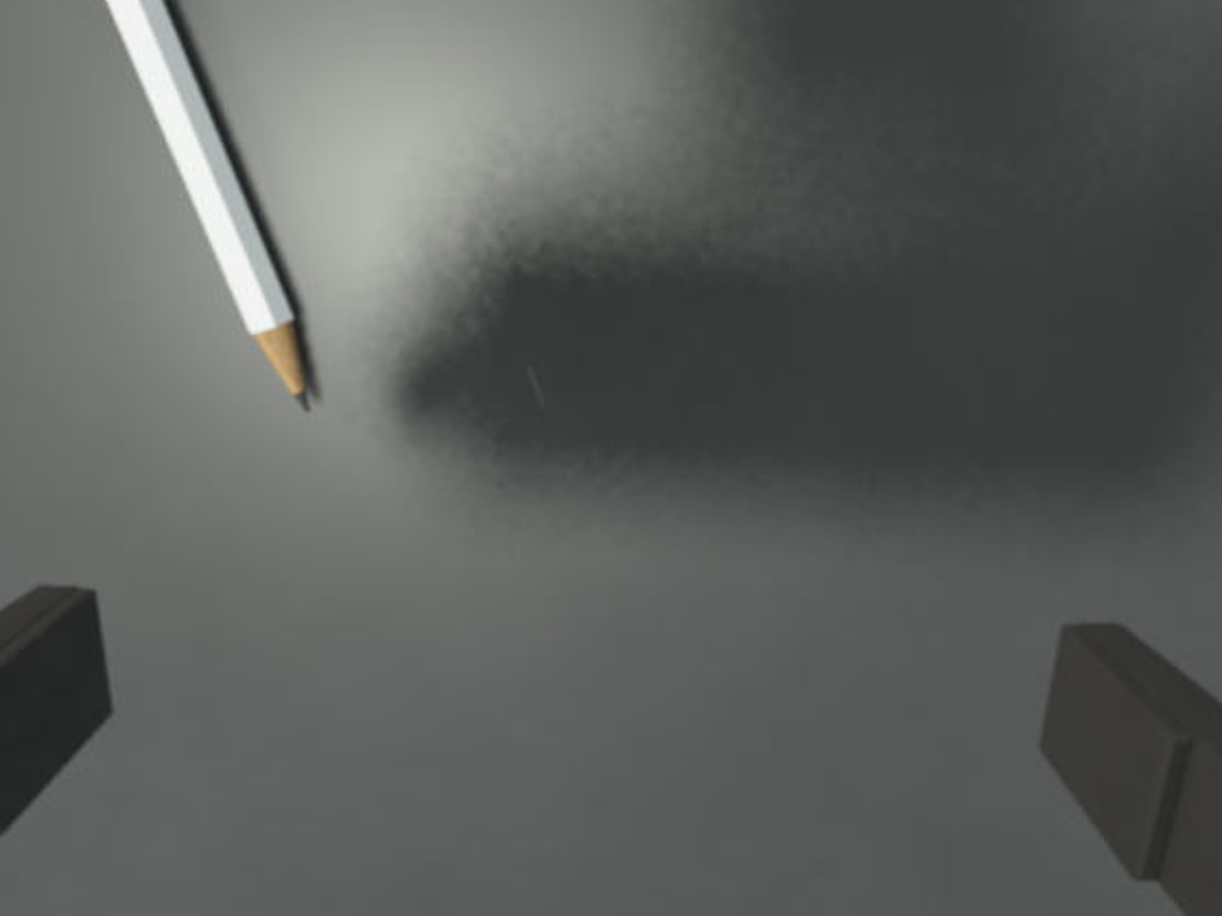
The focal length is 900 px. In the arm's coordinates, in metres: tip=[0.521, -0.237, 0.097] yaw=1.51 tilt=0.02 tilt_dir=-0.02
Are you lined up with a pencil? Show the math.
Pencil: pixel (189, 130)
Where the gripper would land: (593, 429)
Error right in the picture ≈ -0.070 m
Error up in the picture ≈ 0.054 m
Picture right, in the arm's axes = (cos(yaw), sin(yaw)) = (cos(1.51), sin(1.51)) = (0.061, 0.998)
Picture up, in the arm's axes = (-sin(yaw), cos(yaw)) = (-0.998, 0.061)
Move = error right · picture right + error up · picture up = -0.070 · (0.061, 0.998) + 0.054 · (-0.998, 0.061) = (-0.058, -0.067) m
New position = tip + move = (0.521, -0.237) + (-0.058, -0.067) = (0.463, -0.304) m
Length of the move = √((-0.058)² + (-0.067)²) = 0.089 m
Lined up (within 0.02 m)? 0.089 ≥ 0.02, so no
